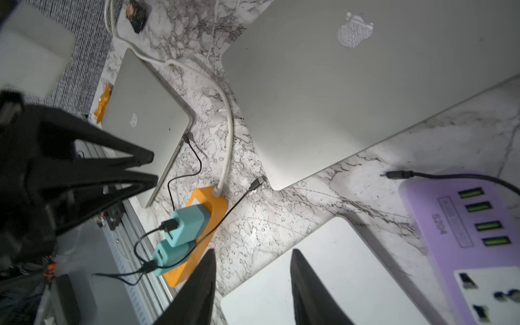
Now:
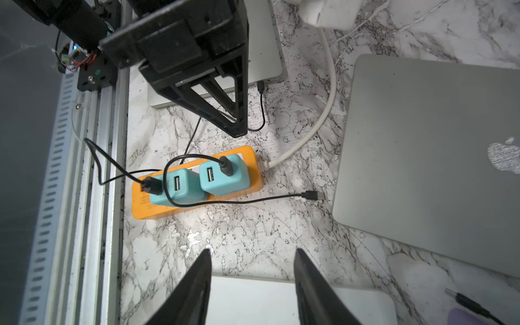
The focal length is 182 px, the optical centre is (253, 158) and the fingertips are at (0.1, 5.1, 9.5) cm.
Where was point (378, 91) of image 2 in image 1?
[246, 70]
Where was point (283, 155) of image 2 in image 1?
[222, 172]
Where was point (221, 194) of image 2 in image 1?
[198, 235]
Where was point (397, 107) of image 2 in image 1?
[264, 69]
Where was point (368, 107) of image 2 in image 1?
[248, 88]
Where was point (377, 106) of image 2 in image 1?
[252, 81]
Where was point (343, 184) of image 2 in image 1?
[265, 160]
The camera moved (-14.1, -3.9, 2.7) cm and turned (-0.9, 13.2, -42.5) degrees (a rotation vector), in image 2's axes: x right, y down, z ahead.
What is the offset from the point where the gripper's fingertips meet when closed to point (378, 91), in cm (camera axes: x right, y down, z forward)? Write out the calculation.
Match in image 1: (246, 70)
Lens distortion: small
With the camera's turn undone = (246, 70) rotated by (0.9, -13.2, 42.5) degrees = (270, 71)
Parallax in x = 270 - 378 = -108 px
Pixels from centre = 270 - 253 = 17 px
Depth = (focal length * move right - pixels from centre * move ahead) / parallax = (182 * (-14.1) - 17 * 2.7) / (-108) = (-2566.2 - 45.9) / (-108) = -2612.1 / (-108) = 24.2 cm
Right of the camera: about 16.6 cm
Down from the camera: about -8.3 cm
Offset = (right, down, depth) - fingertips = (16.6, -8.3, 24.2) - (0.1, 5.1, 9.5) = (16.5, -13.4, 14.7) cm
Between the fingers? no
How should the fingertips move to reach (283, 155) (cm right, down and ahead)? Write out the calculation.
Match in image 1: (222, 172)
Lens distortion: small
With the camera's turn undone = (222, 172) rotated by (0.9, -13.2, 42.5) degrees = (180, 128)
Parallax in x = 180 - 283 = -103 px
Pixels from centre = 180 - 253 = -73 px
Depth = (focal length * move right - pixels from centre * move ahead) / parallax = (182 * (-14.1) - (-73) * 2.7) / (-103) = (-2566.2 - (-197.1)) / (-103) = -2369.1 / (-103) = 23.0 cm
Right of the camera = (x - centre x) * depth / focal length = (283 - 253) * 23.0 / 182 = 3.8 cm
Down from the camera = (y - centre y) * depth / focal length = (155 - 158) * 23.0 / 182 = -0.4 cm
Offset = (right, down, depth) - fingertips = (3.8, -0.4, 23.0) - (0.1, 5.1, 9.5) = (3.7, -5.5, 13.5) cm
Between the fingers? no
